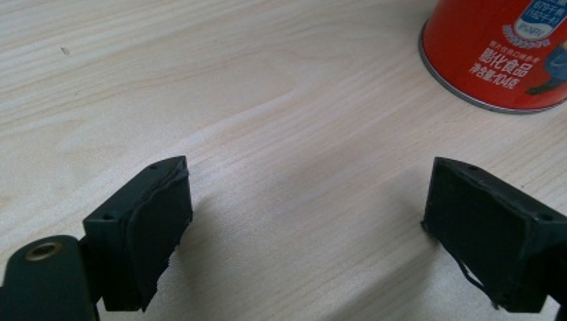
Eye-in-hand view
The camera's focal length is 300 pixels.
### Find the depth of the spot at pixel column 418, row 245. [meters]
It's 0.098 meters away.

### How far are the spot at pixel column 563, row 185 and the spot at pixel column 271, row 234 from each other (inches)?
It's about 4.3 inches.

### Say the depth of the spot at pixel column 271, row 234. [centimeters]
That's 10.0 centimeters.

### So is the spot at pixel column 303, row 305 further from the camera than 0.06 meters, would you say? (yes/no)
Yes

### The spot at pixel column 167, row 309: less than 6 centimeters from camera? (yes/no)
No

